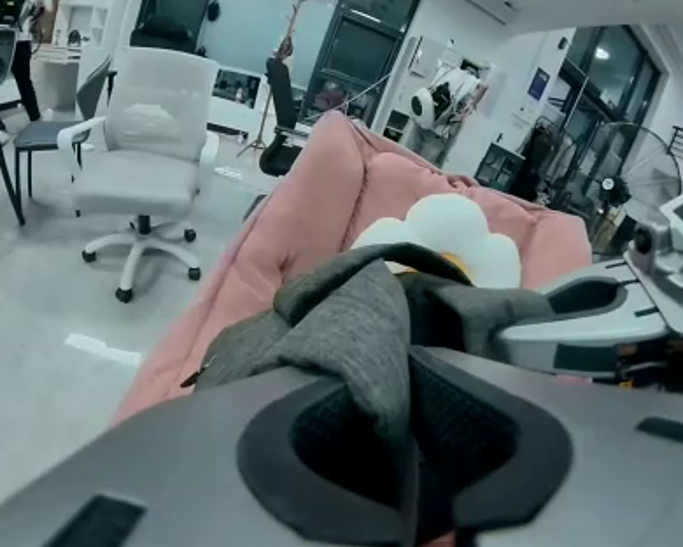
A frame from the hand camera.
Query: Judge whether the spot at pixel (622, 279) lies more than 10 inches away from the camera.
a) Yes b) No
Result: b
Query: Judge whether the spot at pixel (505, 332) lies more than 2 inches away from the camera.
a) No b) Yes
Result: b
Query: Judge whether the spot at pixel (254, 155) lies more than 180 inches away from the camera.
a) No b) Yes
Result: a
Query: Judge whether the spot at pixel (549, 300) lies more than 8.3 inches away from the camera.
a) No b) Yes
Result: a
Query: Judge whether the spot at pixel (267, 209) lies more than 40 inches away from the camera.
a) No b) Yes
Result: a
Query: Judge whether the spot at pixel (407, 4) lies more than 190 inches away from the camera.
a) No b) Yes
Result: a
